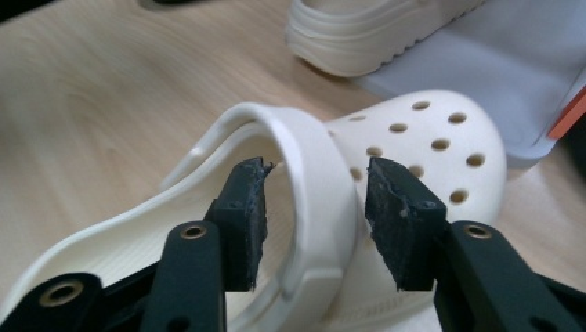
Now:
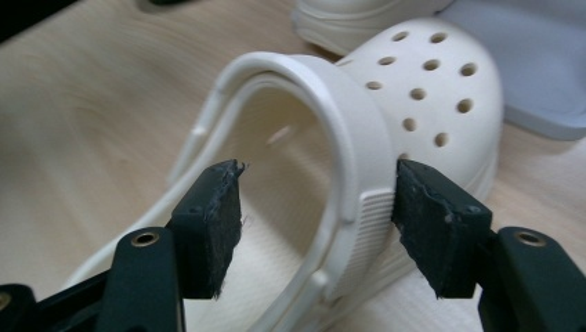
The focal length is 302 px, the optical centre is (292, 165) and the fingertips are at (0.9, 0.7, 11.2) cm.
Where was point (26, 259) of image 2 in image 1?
[9, 235]
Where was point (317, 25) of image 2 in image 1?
[306, 42]
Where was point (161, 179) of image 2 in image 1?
[147, 171]
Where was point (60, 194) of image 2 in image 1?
[46, 177]
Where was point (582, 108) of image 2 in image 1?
[533, 140]
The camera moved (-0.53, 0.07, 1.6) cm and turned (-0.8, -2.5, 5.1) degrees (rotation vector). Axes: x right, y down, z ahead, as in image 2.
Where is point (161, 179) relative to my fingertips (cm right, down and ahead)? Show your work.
Match in image 1: (147, 171)
Lens distortion: small
Corrected for the turn = (147, 171) rotated by (0.8, 2.5, -5.1) degrees = (164, 179)
Shift in x = 164 − 161 = 3 px, too small to triangulate
Estimated depth ≈ 21.2 cm
Right of the camera = (x − centre x) × depth / focal length = (161 − 292) × 21.2 / 302 = -9.2 cm
Down from the camera = (y − centre y) × depth / focal length = (179 − 165) × 21.2 / 302 = 1.0 cm
Offset = (right, down, depth) − fingertips = (-9.2, 1.0, 21.2) − (0.9, 0.7, 11.2) = (-10.1, 0.3, 10.0) cm
Between the fingers? no
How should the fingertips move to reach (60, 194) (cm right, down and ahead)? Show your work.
Match in image 1: (46, 177)
Lens distortion: small
Corrected for the turn = (46, 177) rotated by (0.8, 2.5, -5.1) degrees = (69, 193)
Shift in x = 69 − 60 = 9 px, too small to triangulate
Estimated depth ≈ 21.7 cm
Right of the camera ≈ -16.9 cm
Down from the camera ≈ 2.1 cm
Offset = (right, down, depth) − fingertips = (-16.9, 2.1, 21.7) − (0.9, 0.7, 11.2) = (-17.8, 1.4, 10.5) cm
Between the fingers? no
